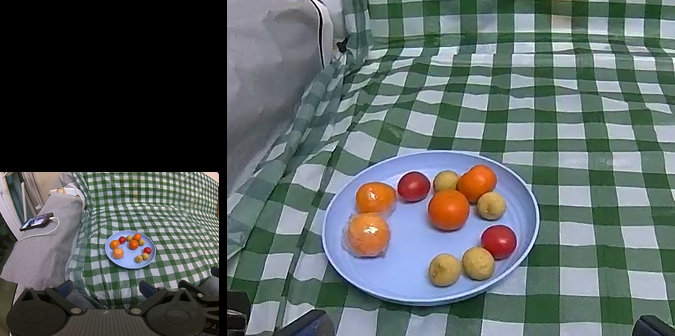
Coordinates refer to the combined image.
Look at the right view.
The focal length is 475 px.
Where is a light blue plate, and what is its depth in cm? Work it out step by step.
Position in the image: (394, 282)
Edge pixels: (320, 231), (540, 225)
Span in pixels = sqrt((540 - 320)^2 + (231 - 225)^2) = 220 px
True span ≈ 19.7 cm
Depth = focal length * true span / span in pixels = 475 * 19.7 / 220 = 42.5 cm
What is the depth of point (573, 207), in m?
0.461
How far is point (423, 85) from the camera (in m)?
0.644
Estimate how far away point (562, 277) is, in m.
0.393
